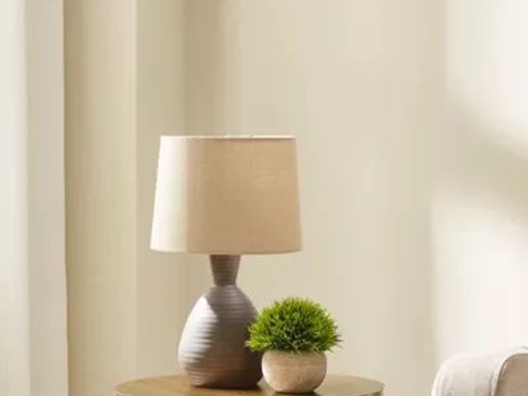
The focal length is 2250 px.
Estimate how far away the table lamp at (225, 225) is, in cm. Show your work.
Edges: (222, 136), (222, 389)
Real span ~ 39.4 cm
Span in the image = 389 - 136 = 253 px
Depth = focal length * real span / span in the image = 2250 * 39.4 / 253 = 350.4 cm
